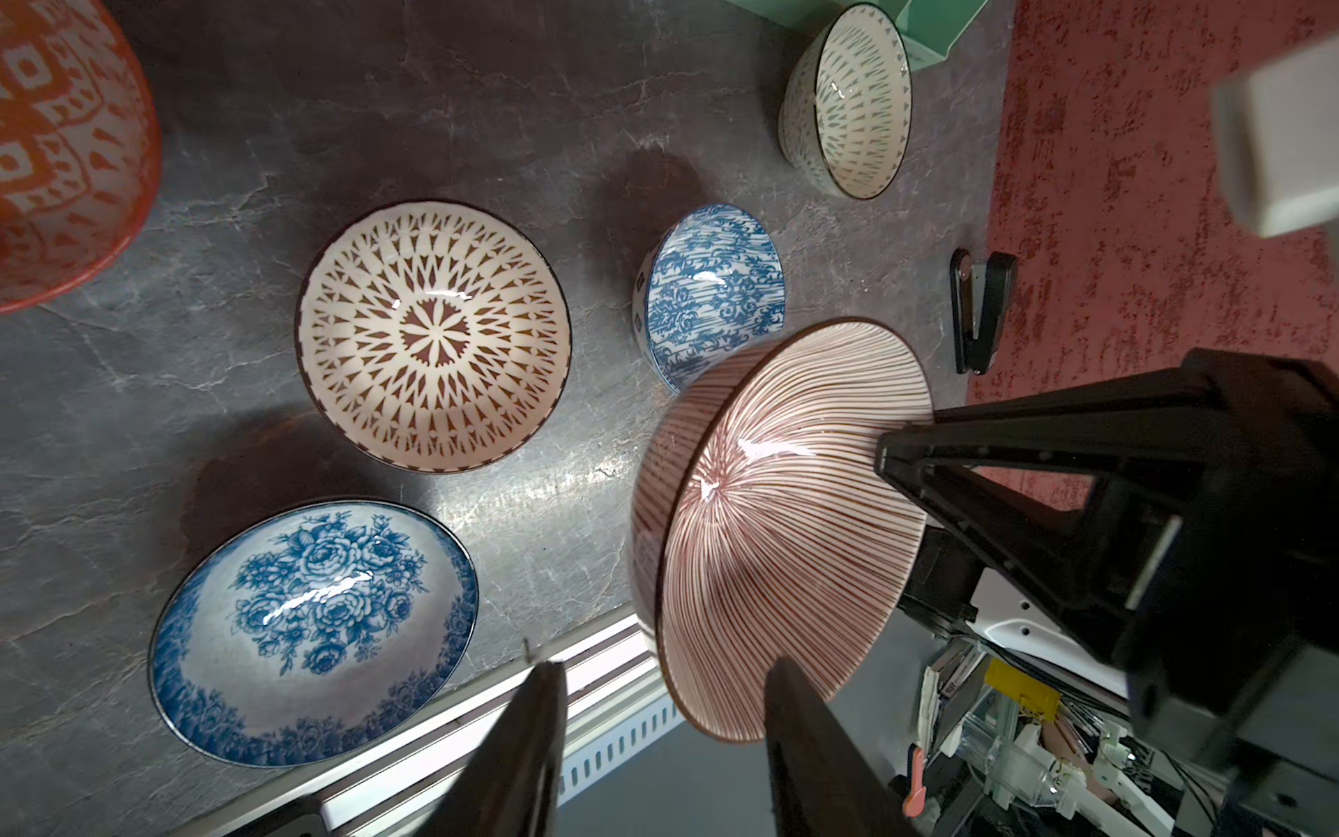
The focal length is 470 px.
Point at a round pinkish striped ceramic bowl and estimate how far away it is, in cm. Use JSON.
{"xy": [774, 536], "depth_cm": 15.1}
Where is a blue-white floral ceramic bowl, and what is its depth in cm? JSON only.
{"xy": [314, 632], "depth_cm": 24.0}
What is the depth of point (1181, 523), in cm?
10.9
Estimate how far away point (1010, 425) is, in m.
0.138
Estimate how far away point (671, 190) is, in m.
0.327
